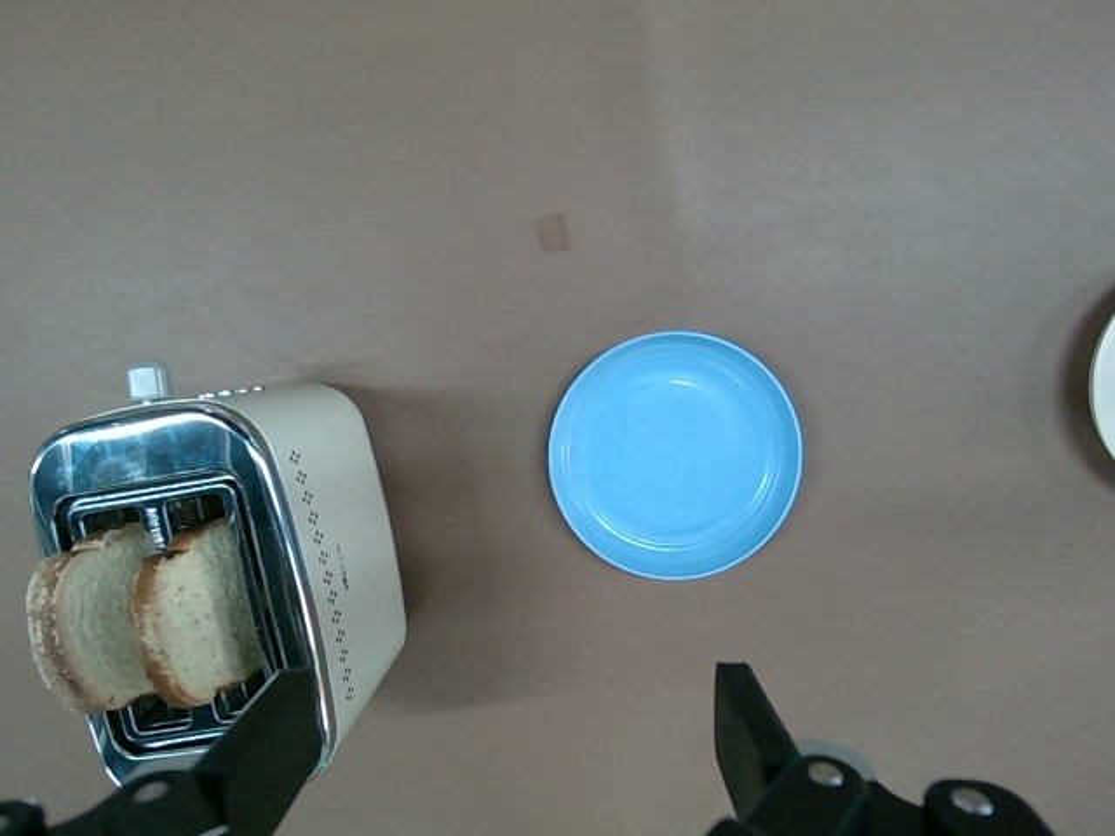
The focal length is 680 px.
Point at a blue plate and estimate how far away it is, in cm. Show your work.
Pixel: (675, 436)
Edges: (549, 455), (802, 455)
Size in the image = 802 - 549 = 253 px
Physical size: about 19.8 cm
Depth = focal length * physical size / size in the image = 680 * 19.8 / 253 = 53.2 cm
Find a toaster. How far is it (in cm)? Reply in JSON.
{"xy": [276, 460], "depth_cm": 39.4}
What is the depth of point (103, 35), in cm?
53.3
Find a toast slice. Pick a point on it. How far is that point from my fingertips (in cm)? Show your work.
Where the fingertips would meet: pixel (520, 680), depth: about 16.4 cm
Toast slice: pixel (192, 610), depth: about 38.0 cm
Ahead = object depth - fingertip depth = 38.0 - 16.4 = 21.6 cm
Right of the fingertips: about -19.9 cm
Down from the fingertips: about 4.3 cm
Straight-line distance = sqrt(ahead^2 + right^2 + down^2) = sqrt(21.6^2 + (-19.9)^2 + 4.3^2) = 29.7 cm
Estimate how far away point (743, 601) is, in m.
0.566
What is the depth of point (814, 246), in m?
0.528
